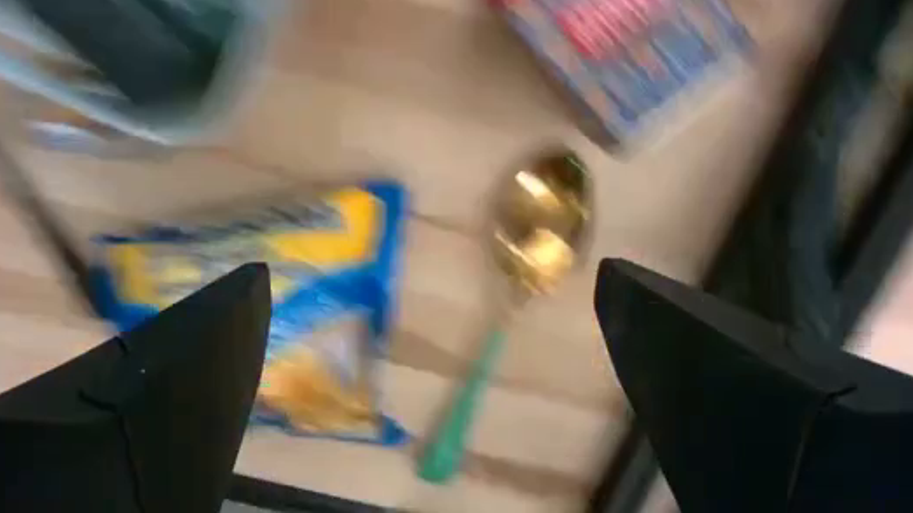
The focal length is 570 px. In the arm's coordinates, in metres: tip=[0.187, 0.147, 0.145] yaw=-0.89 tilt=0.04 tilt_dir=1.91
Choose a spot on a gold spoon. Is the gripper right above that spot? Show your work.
Gold spoon: pixel (542, 206)
Going straight down, the gripper lands at: (429, 117)
Gap right in the image: about 0.054 m
Gap up in the image: about -0.041 m
Image right, in the arm's axes = (cos(yaw), sin(yaw)) = (cos(-0.89), sin(-0.89)) = (0.629, -0.777)
Image up, in the arm's axes = (-sin(yaw), cos(yaw)) = (0.777, 0.629)
Move = gap right * image right + gap up * image up = 0.054 * (0.629, -0.777) + (-0.041) * (0.777, 0.629) = (0.002, -0.068) m
New position = tip + move = (0.187, 0.147) + (0.002, -0.068) = (0.189, 0.079) m
Distance to move = sqrt(0.002^2 + (-0.068)^2) = 0.068 m
Lined up (within 0.02 m)? 0.068 >= 0.02, so no
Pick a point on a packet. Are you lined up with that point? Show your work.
Packet: pixel (323, 236)
Going straight down, the gripper lands at: (429, 117)
Gap right in the image: about -0.044 m
Gap up in the image: about -0.045 m
Image right, in the arm's axes = (cos(yaw), sin(yaw)) = (cos(-0.89), sin(-0.89)) = (0.629, -0.777)
Image up, in the arm's axes = (-sin(yaw), cos(yaw)) = (0.777, 0.629)
Move = gap right * image right + gap up * image up = -0.044 * (0.629, -0.777) + (-0.045) * (0.777, 0.629) = (-0.063, 0.006) m
New position = tip + move = (0.187, 0.147) + (-0.063, 0.006) = (0.124, 0.153) m
Distance to move = sqrt((-0.063)^2 + 0.006^2) = 0.063 m
Lined up (within 0.02 m)? 0.063 >= 0.02, so no
